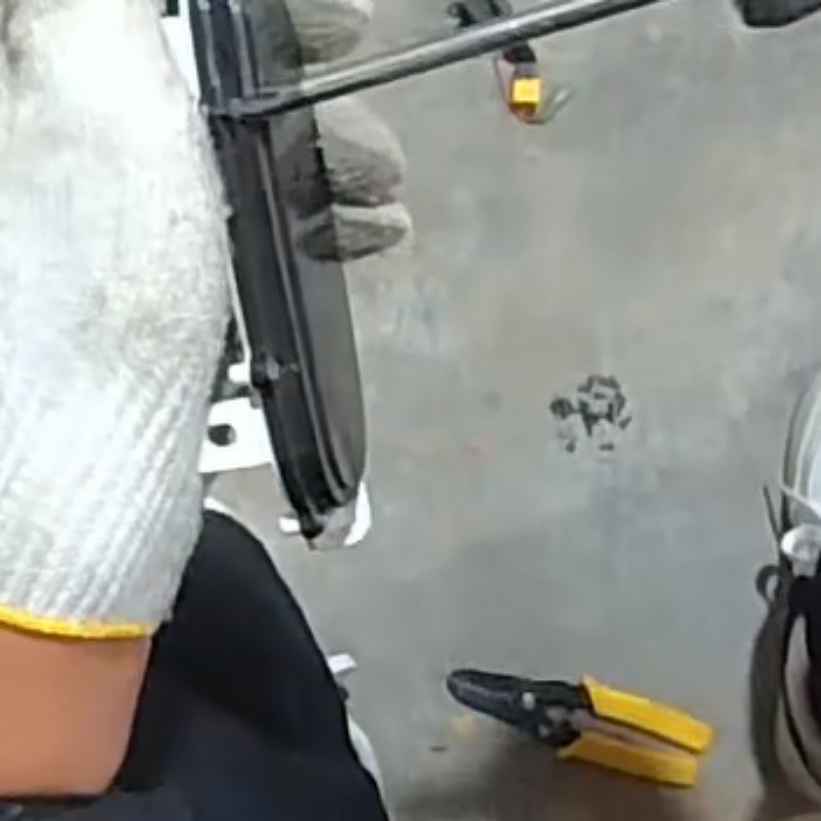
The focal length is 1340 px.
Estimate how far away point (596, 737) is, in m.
0.84
